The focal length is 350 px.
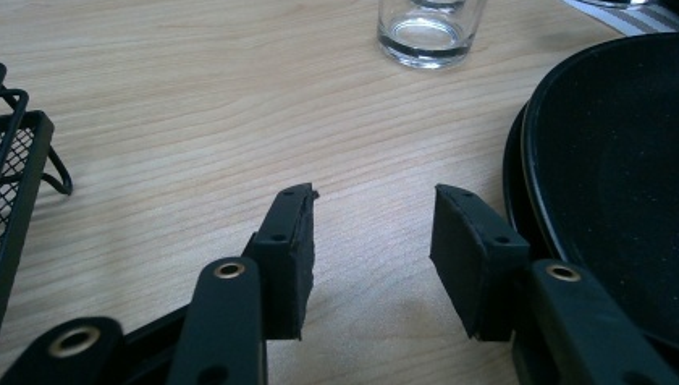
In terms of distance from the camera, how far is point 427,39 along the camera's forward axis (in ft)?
0.621

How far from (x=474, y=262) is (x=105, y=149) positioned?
0.162 m

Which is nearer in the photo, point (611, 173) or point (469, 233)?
point (469, 233)

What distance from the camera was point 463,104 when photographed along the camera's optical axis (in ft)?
0.601

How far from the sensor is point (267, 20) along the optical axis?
23.7 cm

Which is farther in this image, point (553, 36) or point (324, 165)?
point (553, 36)

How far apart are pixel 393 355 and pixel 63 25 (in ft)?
0.921

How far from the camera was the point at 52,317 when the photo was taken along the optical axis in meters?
0.110

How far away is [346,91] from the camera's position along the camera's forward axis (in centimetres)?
18.9

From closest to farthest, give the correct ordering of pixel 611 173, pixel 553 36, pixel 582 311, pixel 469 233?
pixel 582 311 < pixel 469 233 < pixel 611 173 < pixel 553 36

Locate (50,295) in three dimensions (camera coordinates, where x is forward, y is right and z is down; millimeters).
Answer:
(115, -95, 34)

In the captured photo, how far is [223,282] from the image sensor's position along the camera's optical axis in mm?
62

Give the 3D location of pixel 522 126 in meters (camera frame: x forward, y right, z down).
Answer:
(0.117, 0.061, -0.022)

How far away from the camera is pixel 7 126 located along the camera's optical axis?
0.105 meters

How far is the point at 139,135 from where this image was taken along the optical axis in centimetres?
16.5

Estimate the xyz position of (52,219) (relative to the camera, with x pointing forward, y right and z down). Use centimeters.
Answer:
(13.4, -11.0, 1.0)

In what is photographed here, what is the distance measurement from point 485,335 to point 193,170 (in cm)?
12.8

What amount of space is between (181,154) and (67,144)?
0.178 ft

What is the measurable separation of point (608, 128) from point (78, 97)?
9.86 inches

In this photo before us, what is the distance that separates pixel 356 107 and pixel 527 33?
0.143 metres

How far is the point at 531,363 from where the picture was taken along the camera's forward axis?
6.2cm

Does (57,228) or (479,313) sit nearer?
(479,313)

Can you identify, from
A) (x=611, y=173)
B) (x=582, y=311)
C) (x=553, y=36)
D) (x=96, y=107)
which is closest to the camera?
(x=582, y=311)
